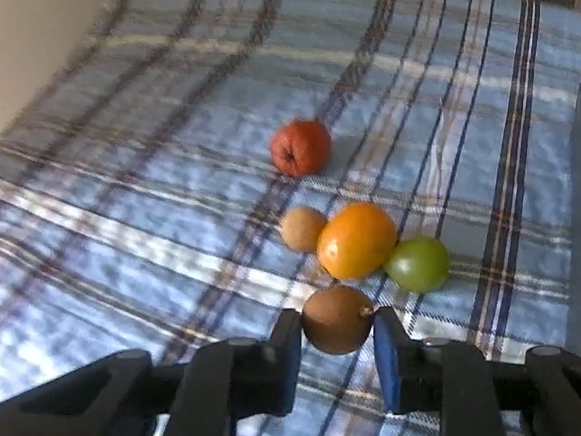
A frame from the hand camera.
If a depth cutoff kept only the closer of the brown fruit located at (334, 314) and the reddish fruit located at (300, 147), would the brown fruit located at (334, 314) be kept?
yes

In a NumPy image array indexed as img[row, col] with row 0 at the top, is the row index of the reddish fruit located at (300, 147) smaller than that of the brown fruit located at (334, 314)?
yes

If you guide a person sharing the camera's view toward the blue plaid cloth located at (138, 194) by clock directions, with 12 straight ahead, is it closer to 9 o'clock or 3 o'clock?
9 o'clock

